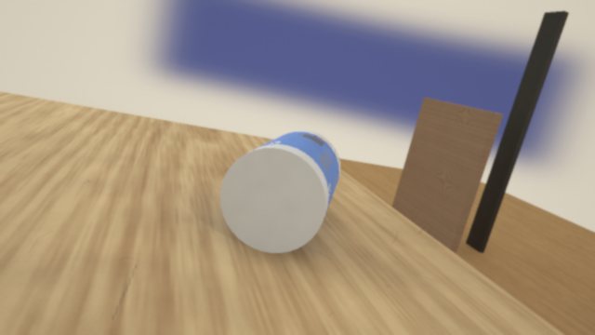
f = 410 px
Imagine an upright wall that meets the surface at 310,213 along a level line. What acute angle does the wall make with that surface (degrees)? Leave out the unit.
0
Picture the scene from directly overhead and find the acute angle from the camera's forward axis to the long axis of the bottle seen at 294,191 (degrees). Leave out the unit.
7
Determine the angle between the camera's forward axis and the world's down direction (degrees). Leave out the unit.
77
